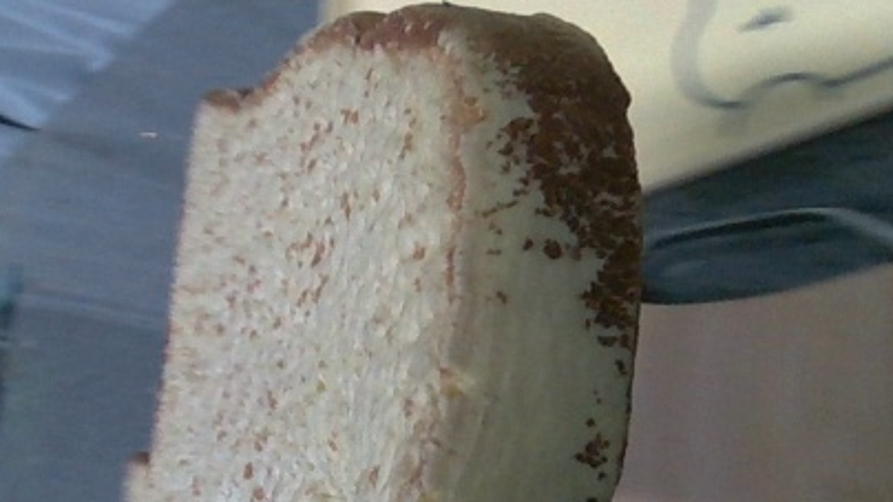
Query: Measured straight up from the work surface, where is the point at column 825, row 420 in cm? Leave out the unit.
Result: 0.0
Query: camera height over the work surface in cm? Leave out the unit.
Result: 18.7
